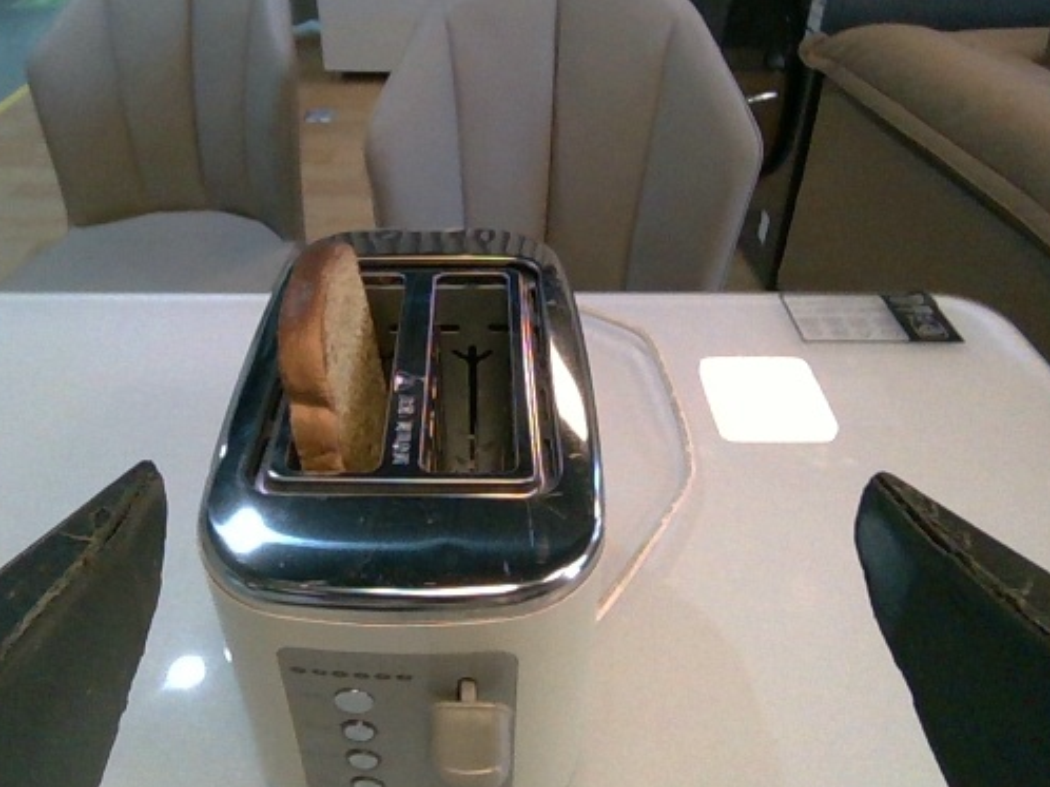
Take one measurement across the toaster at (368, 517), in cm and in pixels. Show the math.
Real size ≈ 14.3 cm
Edges: (201, 517), (604, 517)
Size in the image = 604 − 201 = 403 px
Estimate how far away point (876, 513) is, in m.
0.096
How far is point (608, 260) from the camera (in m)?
1.182
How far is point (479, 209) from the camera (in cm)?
115.7
